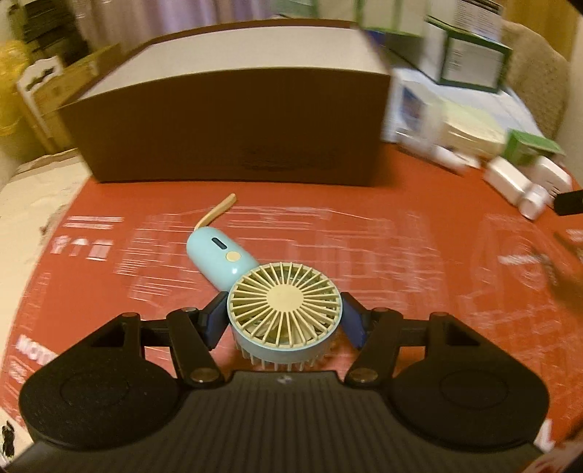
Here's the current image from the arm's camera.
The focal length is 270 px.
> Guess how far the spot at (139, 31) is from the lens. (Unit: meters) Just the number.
1.113
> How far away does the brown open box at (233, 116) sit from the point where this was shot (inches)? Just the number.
8.2
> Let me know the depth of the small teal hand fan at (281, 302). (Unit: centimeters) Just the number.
13.4
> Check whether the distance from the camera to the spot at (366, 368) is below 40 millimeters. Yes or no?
No
